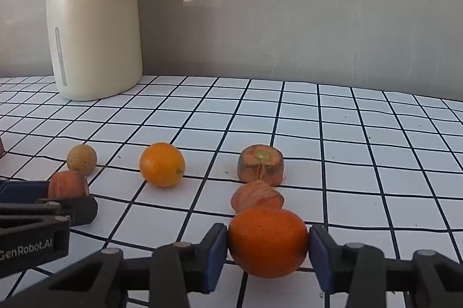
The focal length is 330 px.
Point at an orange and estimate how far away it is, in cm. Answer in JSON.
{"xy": [162, 165], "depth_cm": 23.1}
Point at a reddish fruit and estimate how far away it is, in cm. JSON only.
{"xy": [255, 193], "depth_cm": 20.6}
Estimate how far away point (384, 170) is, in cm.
27.7
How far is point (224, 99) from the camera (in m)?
0.395
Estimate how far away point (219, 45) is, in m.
0.468
